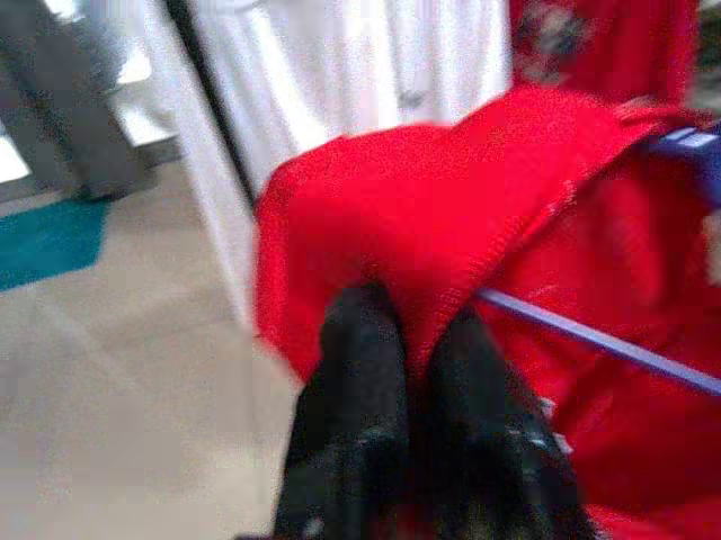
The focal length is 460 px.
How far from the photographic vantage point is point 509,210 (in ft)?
0.240

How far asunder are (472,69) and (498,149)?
1.452 feet

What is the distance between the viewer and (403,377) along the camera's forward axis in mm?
62

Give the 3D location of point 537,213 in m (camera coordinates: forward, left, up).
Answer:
(0.076, -0.029, 0.010)

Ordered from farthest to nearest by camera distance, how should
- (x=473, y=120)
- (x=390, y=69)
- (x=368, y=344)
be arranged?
(x=390, y=69) → (x=473, y=120) → (x=368, y=344)

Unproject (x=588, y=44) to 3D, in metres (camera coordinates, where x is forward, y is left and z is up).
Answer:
(0.555, -0.273, 0.278)

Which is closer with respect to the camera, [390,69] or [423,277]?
[423,277]

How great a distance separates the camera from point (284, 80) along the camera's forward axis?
51.7cm

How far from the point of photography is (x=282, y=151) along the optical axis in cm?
59.1

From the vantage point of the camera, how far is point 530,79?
0.611 meters

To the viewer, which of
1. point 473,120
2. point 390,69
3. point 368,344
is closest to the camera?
point 368,344

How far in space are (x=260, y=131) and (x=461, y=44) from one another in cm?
26.8

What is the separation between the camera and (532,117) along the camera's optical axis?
94mm

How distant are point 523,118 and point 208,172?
652 millimetres

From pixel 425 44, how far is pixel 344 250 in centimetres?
46.7

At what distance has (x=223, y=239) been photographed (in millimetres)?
799

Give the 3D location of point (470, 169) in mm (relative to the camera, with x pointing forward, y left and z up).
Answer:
(85, -19, 19)

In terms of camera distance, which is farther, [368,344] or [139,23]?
[139,23]

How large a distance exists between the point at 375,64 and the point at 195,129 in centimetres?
29.6

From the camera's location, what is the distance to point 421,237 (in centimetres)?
7.3

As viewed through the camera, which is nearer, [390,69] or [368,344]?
[368,344]

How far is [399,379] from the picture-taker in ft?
0.198

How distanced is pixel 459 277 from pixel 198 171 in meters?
0.693
